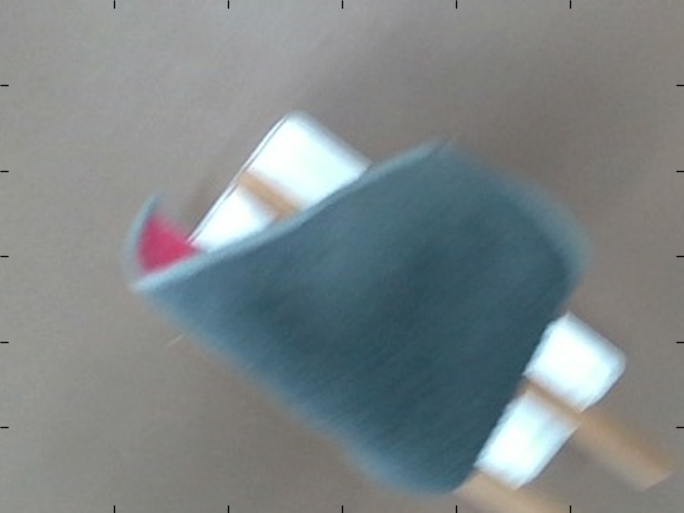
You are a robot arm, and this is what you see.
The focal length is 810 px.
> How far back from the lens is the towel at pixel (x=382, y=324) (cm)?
Approximately 29.9 cm
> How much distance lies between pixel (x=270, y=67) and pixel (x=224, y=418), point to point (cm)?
Approximately 19.6 cm
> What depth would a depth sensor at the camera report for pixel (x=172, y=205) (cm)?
Approximately 43.3 cm
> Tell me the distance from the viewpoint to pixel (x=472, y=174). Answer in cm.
Approximately 29.5 cm
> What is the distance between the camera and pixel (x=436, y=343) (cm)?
Approximately 30.1 cm
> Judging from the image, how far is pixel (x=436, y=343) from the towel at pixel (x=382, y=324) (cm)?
Approximately 2.2 cm
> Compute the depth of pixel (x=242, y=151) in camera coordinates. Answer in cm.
Approximately 42.9 cm
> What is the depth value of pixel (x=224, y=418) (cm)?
Approximately 46.3 cm
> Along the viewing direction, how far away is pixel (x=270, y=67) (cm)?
Approximately 41.9 cm
